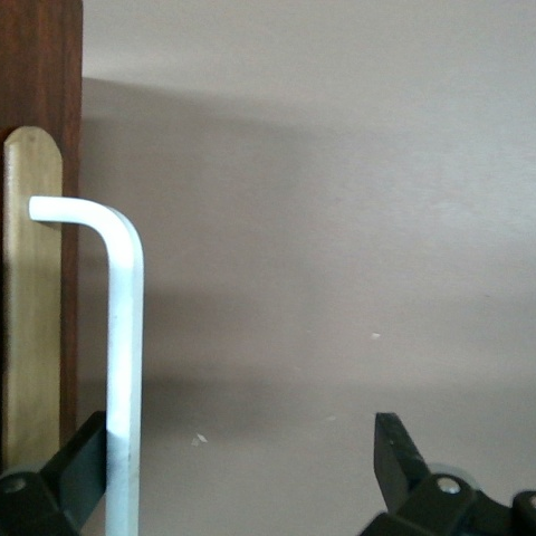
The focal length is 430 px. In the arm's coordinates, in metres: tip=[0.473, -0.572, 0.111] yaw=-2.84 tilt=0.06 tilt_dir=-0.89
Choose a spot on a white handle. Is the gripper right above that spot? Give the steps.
White handle: at (125, 336)
Where the gripper would land: (263, 360)
Offset right in the picture ≈ -0.031 m
Offset up in the picture ≈ 0.045 m
Picture right, in the arm's axes = (cos(yaw), sin(yaw)) = (cos(-2.84), sin(-2.84)) = (-0.955, -0.297)
Picture up, in the arm's axes = (-sin(yaw), cos(yaw)) = (0.297, -0.955)
Move = offset right × picture right + offset up × picture up = -0.031 × (-0.955, -0.297) + 0.045 × (0.297, -0.955) = (0.043, -0.034) m
Target = tip + move = (0.473, -0.572) + (0.043, -0.034) = (0.516, -0.606) m
Distance to move = √(0.043² + (-0.034)²) = 0.055 m
Lined up (within 0.02 m)? 0.055 ≥ 0.02, so no
